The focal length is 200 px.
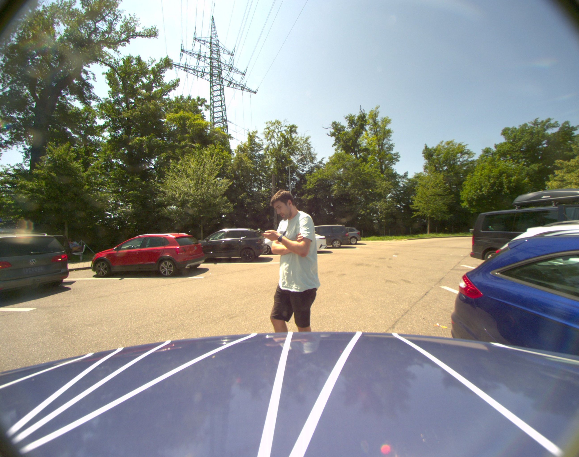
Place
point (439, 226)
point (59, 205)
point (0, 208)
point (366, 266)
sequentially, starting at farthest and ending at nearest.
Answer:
point (439, 226) > point (0, 208) > point (59, 205) > point (366, 266)

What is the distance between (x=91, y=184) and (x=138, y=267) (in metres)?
10.1

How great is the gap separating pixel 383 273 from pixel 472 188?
27.9m

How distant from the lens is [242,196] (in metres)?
22.5

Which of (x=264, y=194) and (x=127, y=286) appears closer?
(x=127, y=286)

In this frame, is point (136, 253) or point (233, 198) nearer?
point (136, 253)

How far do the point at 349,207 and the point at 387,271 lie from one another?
76.8 feet

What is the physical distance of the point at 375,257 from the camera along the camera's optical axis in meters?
10.8

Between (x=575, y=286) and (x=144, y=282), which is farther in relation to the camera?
(x=144, y=282)

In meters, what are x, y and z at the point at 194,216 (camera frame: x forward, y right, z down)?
(16.48, -7.82, -1.18)

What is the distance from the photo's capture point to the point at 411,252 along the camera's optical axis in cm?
1237

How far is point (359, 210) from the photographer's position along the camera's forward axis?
2619 cm

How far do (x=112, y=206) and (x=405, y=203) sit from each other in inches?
1514

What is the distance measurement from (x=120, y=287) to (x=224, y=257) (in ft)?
12.9

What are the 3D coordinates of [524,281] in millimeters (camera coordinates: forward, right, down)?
(1457, 1678, 359)

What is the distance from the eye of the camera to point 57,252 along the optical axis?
5.76 m

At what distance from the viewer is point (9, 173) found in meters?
18.2

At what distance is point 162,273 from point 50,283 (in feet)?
8.27

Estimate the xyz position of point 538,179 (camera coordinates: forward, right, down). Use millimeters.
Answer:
(45330, 55327, -11413)

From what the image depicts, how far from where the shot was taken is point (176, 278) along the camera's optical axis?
7.20m

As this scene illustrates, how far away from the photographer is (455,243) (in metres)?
17.1

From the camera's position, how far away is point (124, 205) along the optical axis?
22.0 meters

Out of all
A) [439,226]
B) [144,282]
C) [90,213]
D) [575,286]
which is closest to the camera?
[575,286]
